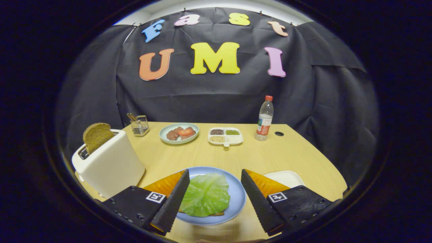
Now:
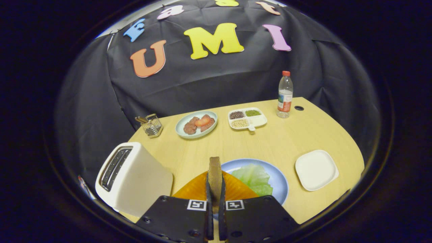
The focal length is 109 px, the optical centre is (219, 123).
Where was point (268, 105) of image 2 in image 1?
[249, 128]
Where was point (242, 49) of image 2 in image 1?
[238, 71]
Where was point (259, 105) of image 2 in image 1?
[240, 127]
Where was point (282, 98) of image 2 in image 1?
[261, 122]
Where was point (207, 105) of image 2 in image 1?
[194, 119]
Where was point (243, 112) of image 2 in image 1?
[223, 130]
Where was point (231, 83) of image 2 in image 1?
[220, 103]
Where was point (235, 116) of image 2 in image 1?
[215, 133]
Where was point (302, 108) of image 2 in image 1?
[282, 134]
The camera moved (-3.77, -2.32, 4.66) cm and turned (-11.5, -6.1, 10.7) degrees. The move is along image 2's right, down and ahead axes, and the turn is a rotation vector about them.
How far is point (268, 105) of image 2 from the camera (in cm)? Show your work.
Match in image 1: (249, 128)
Lens distortion: too large to triangulate
Depth ≈ 59.9 cm
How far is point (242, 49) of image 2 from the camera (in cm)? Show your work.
Match in image 1: (238, 71)
Lens distortion: too large to triangulate
Depth ≈ 54.1 cm
